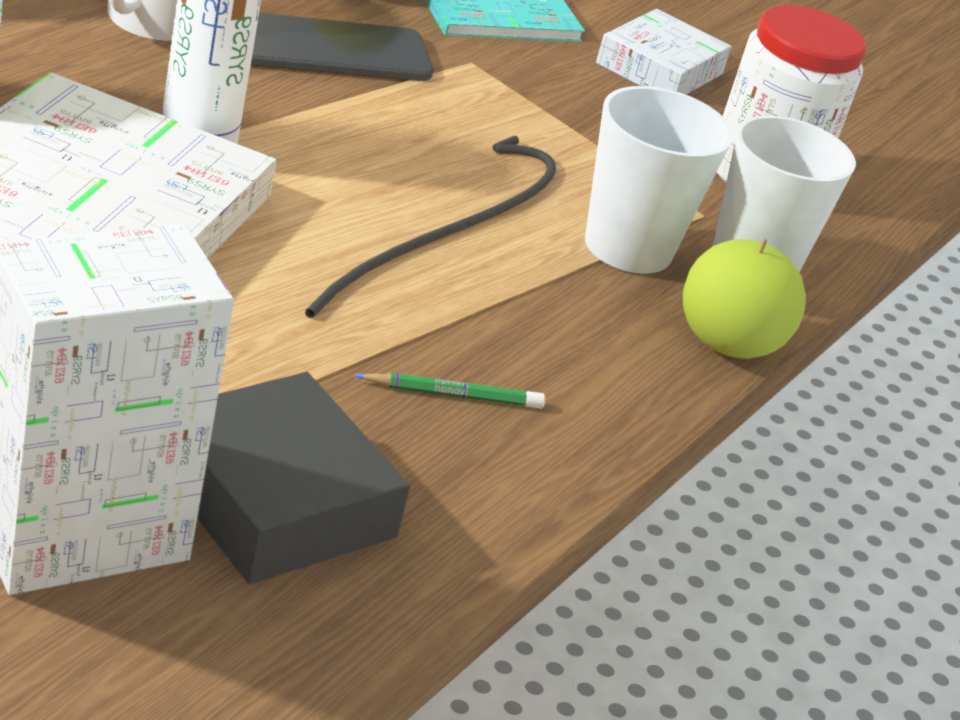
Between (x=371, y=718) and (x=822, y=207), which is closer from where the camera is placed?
(x=371, y=718)

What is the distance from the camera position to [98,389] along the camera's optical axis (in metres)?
0.867

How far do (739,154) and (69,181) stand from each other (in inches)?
16.89

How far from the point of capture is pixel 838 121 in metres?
1.372

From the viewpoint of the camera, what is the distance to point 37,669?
88.8cm

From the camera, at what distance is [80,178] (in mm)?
1174

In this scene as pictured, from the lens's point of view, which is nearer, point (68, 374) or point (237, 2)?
point (68, 374)

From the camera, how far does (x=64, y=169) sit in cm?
117.8

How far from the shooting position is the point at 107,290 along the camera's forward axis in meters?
0.856

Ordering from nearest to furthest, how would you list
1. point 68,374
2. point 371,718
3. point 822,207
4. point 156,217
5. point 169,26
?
point 68,374 → point 371,718 → point 156,217 → point 822,207 → point 169,26

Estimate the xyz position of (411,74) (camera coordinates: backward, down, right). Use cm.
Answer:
(-142.7, -21.6, -5.2)

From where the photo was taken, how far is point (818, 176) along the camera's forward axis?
1.279 meters

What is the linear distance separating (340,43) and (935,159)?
0.487 meters

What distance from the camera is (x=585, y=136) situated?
1.425 metres

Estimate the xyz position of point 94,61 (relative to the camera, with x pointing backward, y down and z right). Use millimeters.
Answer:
(-1355, -214, -277)

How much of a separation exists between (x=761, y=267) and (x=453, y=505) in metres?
0.274

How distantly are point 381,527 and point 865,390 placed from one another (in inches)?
58.31
